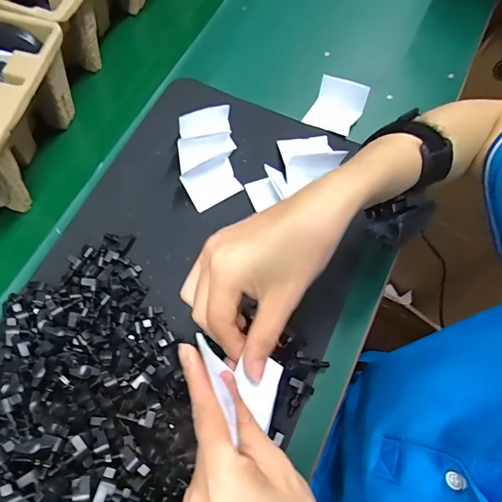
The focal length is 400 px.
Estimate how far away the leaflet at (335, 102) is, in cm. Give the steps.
Edges: (345, 79), (326, 131)
Actual size ≈ 7.0 cm
Size in pixels = √((345 − 326)² + (131 − 79)²) = 55 px
Depth = focal length × actual size ÷ size in pixels = 400 × 7.0 ÷ 55 = 50.9 cm
